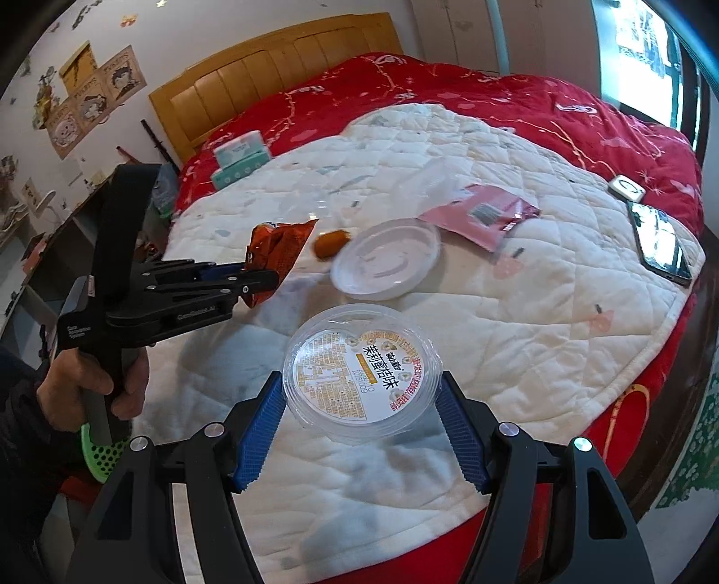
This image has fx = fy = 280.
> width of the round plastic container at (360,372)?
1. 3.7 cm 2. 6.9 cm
2
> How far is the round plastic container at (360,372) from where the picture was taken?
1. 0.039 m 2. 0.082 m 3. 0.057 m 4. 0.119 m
4
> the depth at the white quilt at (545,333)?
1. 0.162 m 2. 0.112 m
1
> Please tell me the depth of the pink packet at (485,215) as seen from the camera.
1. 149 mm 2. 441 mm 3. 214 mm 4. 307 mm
3
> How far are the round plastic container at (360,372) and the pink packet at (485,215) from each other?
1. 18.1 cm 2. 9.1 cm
1
